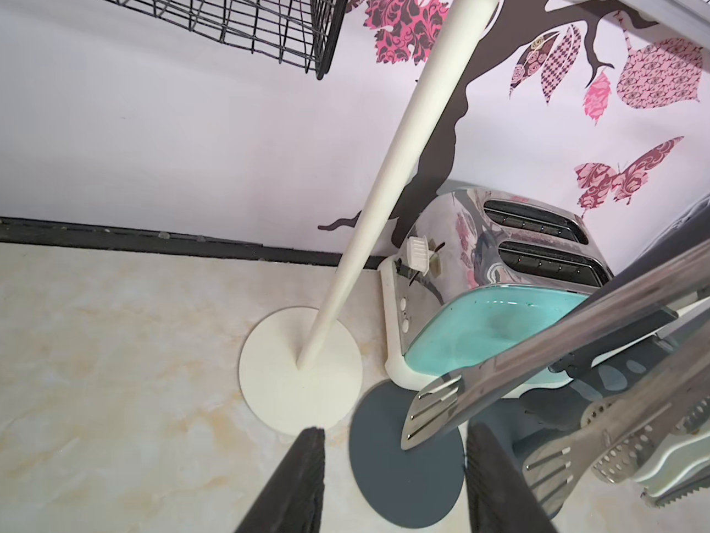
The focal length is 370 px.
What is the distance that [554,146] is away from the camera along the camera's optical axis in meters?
0.491

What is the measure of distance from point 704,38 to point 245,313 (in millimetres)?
571

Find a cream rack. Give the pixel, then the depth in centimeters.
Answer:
[391,181], 22.6 centimeters

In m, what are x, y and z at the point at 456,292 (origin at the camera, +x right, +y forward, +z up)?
(0.103, 0.360, -0.023)

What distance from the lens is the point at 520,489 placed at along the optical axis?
0.071 m

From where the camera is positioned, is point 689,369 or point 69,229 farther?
point 69,229

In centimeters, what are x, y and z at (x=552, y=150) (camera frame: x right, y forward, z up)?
(28.7, 49.8, 15.8)

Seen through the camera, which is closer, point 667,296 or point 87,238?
point 667,296

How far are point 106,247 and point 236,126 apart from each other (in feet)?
0.663

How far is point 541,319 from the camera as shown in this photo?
1.156ft

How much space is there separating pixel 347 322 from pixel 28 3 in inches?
15.83

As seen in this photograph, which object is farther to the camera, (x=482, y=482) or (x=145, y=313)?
(x=145, y=313)

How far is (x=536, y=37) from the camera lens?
14.40 inches

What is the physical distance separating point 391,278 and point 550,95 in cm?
30.0

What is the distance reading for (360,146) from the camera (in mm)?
444

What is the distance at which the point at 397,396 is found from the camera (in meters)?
0.450

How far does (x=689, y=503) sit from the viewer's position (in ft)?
1.633

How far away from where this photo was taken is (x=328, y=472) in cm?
38.8
